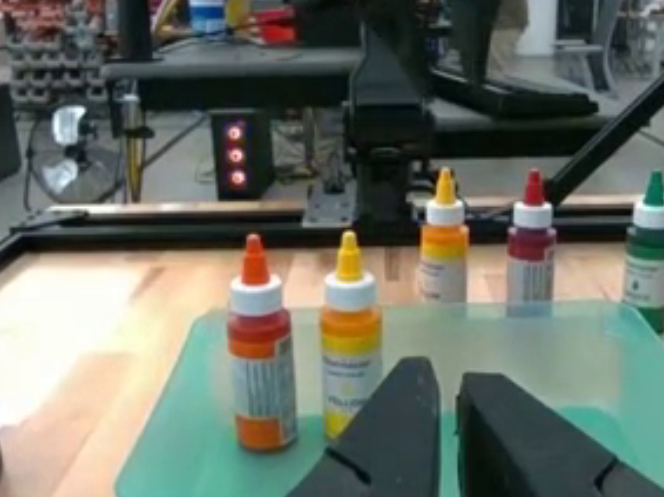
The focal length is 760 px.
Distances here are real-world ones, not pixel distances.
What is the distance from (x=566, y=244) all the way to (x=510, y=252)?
0.827 feet

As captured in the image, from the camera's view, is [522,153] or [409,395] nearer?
[409,395]

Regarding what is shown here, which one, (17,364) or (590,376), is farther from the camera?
(17,364)

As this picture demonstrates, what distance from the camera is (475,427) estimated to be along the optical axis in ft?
0.290

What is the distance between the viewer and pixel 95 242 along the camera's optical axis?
2.691 feet

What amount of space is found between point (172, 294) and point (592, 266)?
1.311ft

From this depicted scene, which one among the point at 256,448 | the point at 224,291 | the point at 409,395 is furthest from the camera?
the point at 224,291

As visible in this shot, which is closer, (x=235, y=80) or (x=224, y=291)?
(x=224, y=291)

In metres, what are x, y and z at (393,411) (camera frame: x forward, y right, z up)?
(0.085, 0.007, -0.018)

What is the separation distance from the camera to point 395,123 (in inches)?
28.37

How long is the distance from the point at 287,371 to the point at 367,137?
343 millimetres

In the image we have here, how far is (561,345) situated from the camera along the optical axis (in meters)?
0.494

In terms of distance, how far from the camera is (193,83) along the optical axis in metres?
1.122

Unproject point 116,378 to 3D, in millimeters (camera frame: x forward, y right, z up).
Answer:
(559, -155, -95)

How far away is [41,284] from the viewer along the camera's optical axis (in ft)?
2.365

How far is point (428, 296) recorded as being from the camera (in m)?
0.584

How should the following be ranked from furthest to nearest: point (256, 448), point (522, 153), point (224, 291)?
point (522, 153) → point (224, 291) → point (256, 448)

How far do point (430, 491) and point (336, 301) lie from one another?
0.370m

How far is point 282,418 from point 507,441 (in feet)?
1.234

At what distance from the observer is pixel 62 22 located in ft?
13.946

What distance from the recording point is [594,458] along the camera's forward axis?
74mm

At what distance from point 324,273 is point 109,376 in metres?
0.252

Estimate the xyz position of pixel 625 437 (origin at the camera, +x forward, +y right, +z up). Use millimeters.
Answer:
(436, 174, -112)
